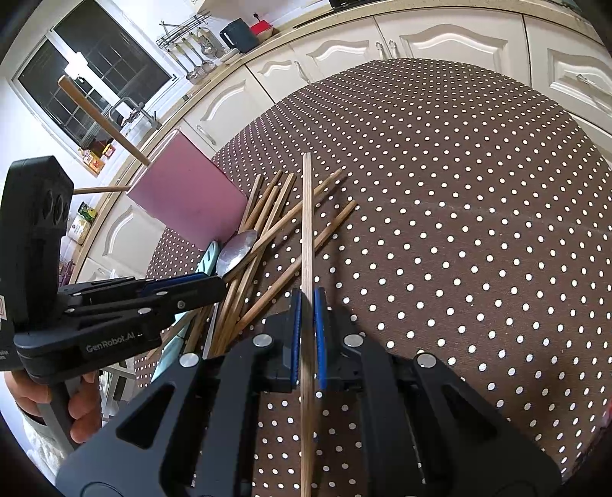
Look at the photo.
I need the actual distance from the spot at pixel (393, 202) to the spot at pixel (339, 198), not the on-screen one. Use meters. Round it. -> 0.04 meters.
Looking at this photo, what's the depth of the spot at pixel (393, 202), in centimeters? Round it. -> 16 centimeters.
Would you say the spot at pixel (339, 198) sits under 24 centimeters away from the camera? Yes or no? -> Yes.
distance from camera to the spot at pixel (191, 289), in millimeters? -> 126 millimeters.
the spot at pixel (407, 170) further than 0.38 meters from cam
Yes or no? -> No.
